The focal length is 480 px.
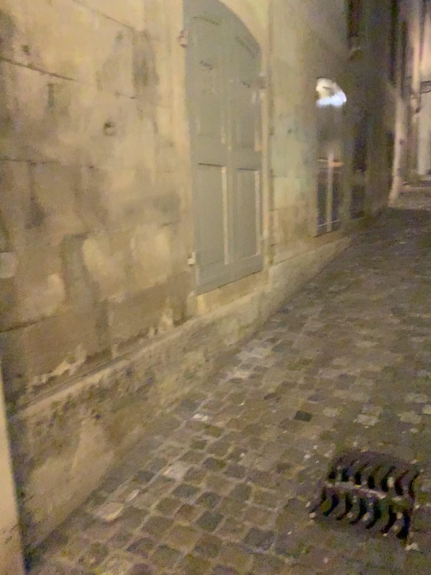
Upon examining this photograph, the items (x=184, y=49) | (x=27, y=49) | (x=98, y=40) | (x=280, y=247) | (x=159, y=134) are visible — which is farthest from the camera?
(x=280, y=247)

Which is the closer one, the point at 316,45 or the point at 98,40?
the point at 98,40

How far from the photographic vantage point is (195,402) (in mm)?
2709

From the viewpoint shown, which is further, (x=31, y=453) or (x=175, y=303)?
(x=175, y=303)

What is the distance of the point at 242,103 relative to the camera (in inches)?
131

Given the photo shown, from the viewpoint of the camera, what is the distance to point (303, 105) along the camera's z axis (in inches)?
181

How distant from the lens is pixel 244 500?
1951 millimetres

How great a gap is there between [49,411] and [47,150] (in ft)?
3.25

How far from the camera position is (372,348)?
3.33 metres

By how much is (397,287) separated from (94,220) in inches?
136

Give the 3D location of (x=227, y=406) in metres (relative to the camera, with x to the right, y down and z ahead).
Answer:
(0.07, 0.70, 2.66)

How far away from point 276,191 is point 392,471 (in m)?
2.55

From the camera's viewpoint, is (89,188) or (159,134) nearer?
(89,188)

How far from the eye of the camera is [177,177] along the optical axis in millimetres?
2609

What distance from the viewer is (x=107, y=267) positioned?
2133mm

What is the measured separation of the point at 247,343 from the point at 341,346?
673 millimetres

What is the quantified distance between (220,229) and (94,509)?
1.82m

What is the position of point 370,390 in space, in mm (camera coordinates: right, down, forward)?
(906, 637, 2764)

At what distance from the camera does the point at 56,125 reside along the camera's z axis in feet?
5.92

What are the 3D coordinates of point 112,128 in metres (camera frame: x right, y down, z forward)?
(-0.45, -0.68, 2.10)

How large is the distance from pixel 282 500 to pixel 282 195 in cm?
284

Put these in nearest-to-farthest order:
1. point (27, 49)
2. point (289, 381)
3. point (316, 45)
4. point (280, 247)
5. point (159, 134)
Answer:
point (27, 49) < point (159, 134) < point (289, 381) < point (280, 247) < point (316, 45)

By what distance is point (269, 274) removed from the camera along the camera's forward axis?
13.0ft
